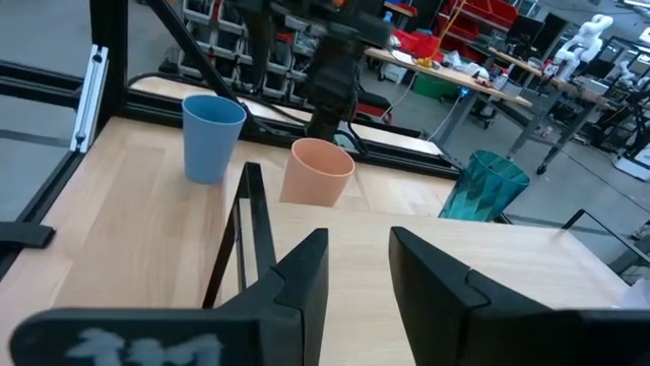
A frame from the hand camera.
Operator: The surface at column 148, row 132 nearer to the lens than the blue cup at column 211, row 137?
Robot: no
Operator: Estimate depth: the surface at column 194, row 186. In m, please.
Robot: 0.46 m
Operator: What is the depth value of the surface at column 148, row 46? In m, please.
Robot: 2.68 m
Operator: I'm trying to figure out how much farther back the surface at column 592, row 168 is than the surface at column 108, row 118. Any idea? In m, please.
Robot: 3.76 m
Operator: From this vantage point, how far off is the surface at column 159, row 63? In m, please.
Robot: 2.47 m
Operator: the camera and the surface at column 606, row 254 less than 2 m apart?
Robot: no
